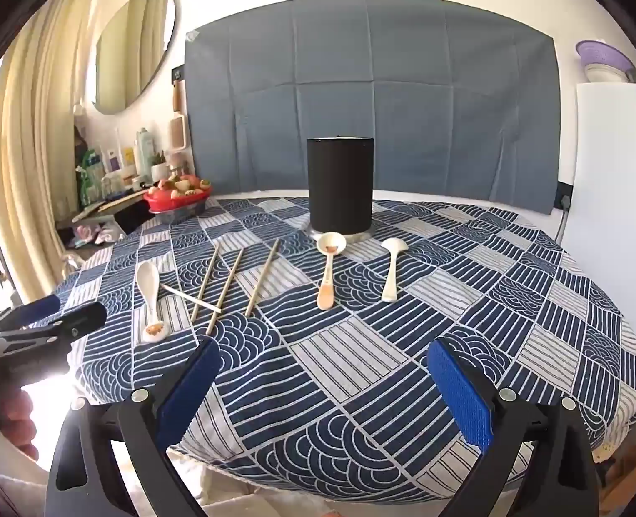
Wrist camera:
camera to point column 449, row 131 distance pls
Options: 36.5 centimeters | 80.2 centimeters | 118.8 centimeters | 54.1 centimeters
54.1 centimeters
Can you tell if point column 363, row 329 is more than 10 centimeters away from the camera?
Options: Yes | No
Yes
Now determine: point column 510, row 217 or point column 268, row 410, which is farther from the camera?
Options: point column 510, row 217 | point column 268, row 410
point column 510, row 217
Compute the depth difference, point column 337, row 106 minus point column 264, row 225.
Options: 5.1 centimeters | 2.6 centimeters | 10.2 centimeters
10.2 centimeters
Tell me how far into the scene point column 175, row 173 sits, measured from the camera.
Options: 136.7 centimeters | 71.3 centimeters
71.3 centimeters
